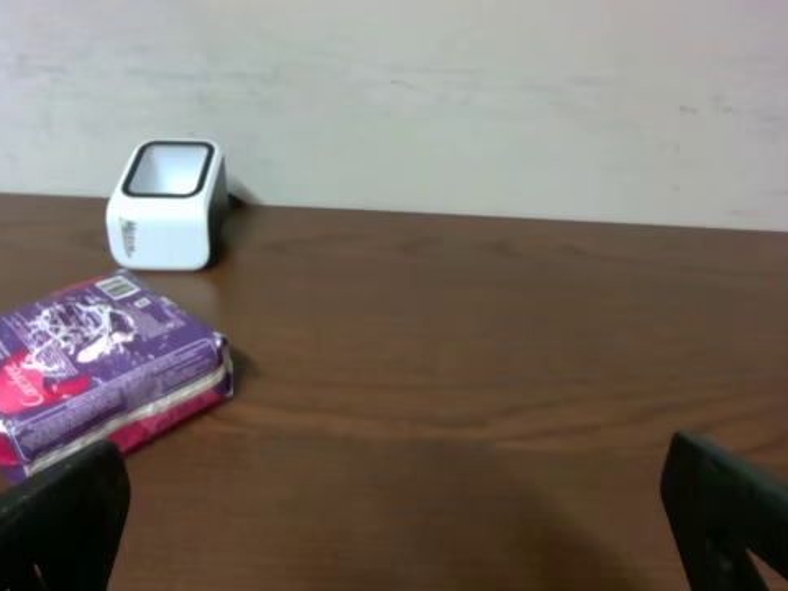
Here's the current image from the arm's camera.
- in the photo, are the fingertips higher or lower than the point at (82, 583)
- Higher
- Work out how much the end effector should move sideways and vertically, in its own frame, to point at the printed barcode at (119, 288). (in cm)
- Left by 17.8 cm; down by 7.1 cm
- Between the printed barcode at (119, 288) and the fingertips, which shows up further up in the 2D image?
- The printed barcode at (119, 288)
